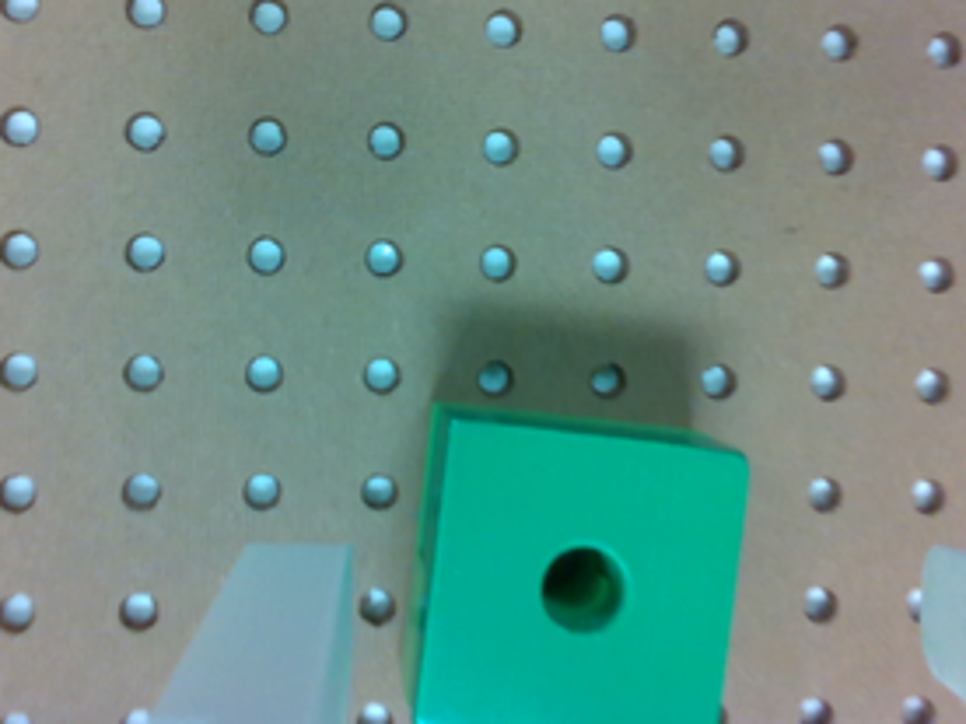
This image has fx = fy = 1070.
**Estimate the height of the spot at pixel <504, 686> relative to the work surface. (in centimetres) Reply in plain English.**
Relative to the work surface, the height of the spot at pixel <504, 686> is 3.1 centimeters.

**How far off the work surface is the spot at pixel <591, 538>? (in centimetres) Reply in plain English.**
Relative to the work surface, the height of the spot at pixel <591, 538> is 3.1 centimeters.

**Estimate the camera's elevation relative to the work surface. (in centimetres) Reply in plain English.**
The lens's height over the work surface is 23.5 centimeters.

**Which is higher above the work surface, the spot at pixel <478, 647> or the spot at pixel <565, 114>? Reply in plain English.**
The one that's higher is the spot at pixel <478, 647>.

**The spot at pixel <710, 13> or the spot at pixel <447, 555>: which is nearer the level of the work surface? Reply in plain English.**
Of the spot at pixel <710, 13> and the spot at pixel <447, 555>, the spot at pixel <710, 13> is lower.

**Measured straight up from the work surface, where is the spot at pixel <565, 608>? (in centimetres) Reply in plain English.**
Relative to the work surface, the height of the spot at pixel <565, 608> is 2.0 centimeters.

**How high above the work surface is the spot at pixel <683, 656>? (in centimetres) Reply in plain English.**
The spot at pixel <683, 656> is 3.2 centimeters above the work surface.

